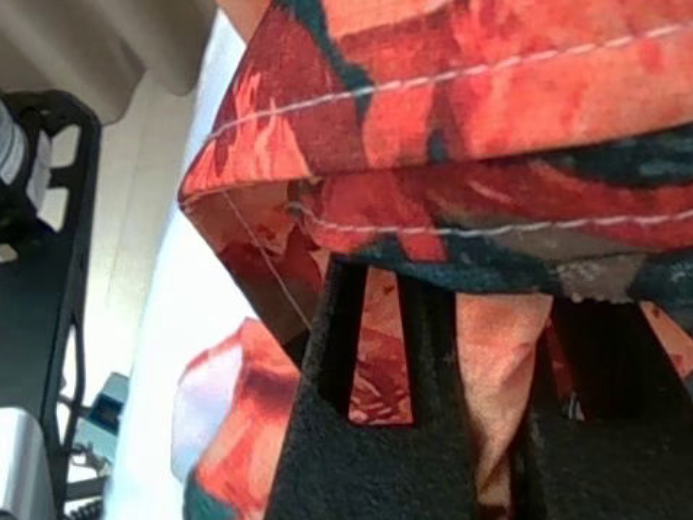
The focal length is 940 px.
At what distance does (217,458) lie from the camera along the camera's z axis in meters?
0.439

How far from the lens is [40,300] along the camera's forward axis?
540mm

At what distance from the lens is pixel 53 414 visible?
1.679ft

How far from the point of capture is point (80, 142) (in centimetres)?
61.1

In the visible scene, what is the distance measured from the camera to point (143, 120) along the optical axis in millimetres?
1691

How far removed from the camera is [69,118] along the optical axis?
60.6 centimetres

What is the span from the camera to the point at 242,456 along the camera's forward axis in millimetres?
426
